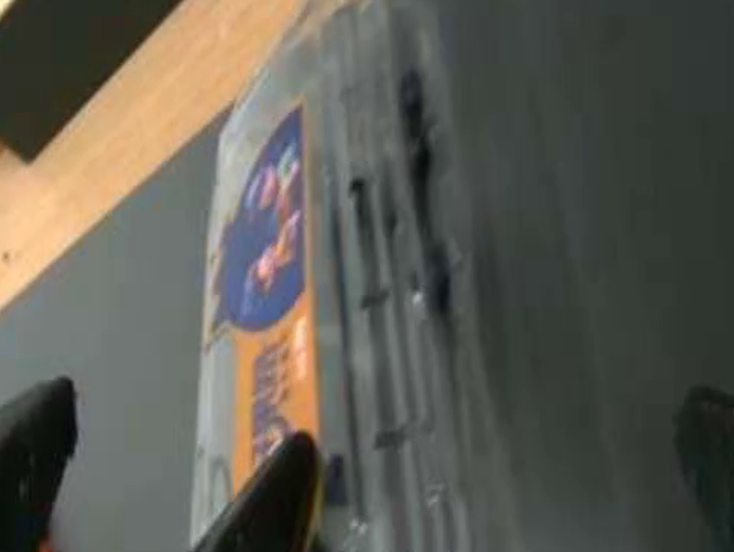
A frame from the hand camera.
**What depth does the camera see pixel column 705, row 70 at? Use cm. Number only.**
22.9

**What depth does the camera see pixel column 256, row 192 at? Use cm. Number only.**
26.3

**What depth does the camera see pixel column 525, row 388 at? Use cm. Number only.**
21.7

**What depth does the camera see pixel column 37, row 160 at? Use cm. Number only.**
60.6

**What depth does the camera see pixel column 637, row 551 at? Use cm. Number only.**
17.7

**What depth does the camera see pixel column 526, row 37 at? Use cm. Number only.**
28.6

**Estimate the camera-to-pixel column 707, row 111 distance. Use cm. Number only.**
22.2

